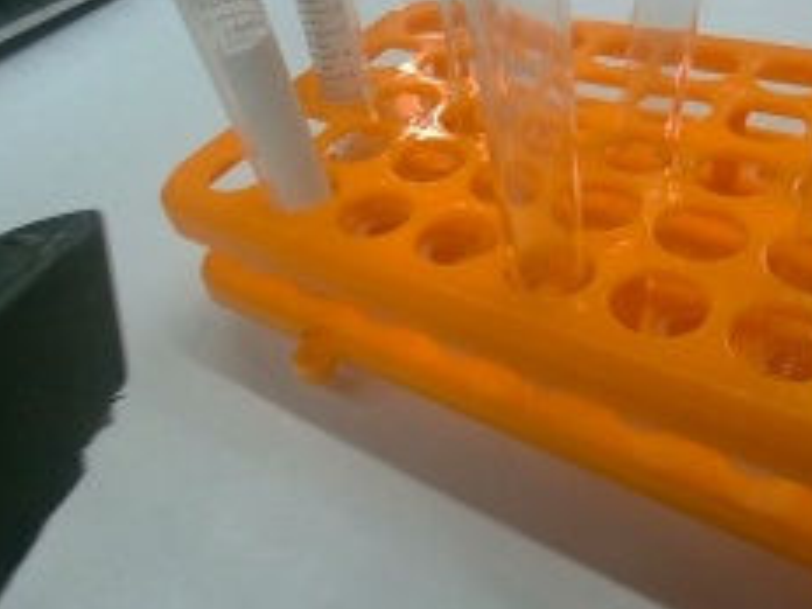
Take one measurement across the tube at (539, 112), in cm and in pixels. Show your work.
Actual span ≈ 1.3 cm
Opposite edges: (485, 117), (572, 110)
Span in pixels = √((572 - 485)² + (117 - 110)²) = 87 px
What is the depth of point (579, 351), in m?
0.14
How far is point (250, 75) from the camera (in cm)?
15.8
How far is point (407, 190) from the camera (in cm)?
17.8
